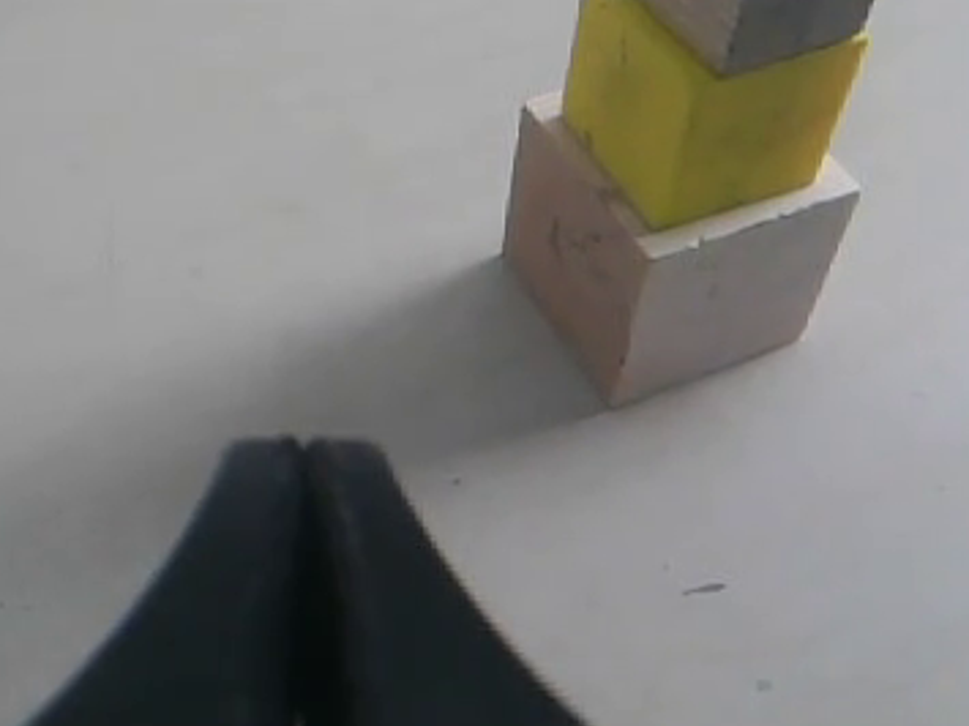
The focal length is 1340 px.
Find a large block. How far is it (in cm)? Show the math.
Position in the image: (661, 309)
Opposite edges: (506, 233), (815, 302)
Size in pixels = sqrt((815 - 506)^2 + (302 - 233)^2) = 317 px
True size ≈ 10.9 cm
Depth = focal length * true size / size in pixels = 1340 * 10.9 / 317 = 46.1 cm
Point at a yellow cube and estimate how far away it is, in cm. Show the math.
Position in the image: (691, 140)
Opposite edges: (569, 76), (826, 152)
Size in pixels = sqrt((826 - 569)^2 + (152 - 76)^2) = 268 px
True size ≈ 8.2 cm
Depth = focal length * true size / size in pixels = 1340 * 8.2 / 268 = 41.0 cm
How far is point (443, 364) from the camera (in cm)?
48.4
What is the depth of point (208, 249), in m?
0.52
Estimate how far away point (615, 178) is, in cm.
43.4
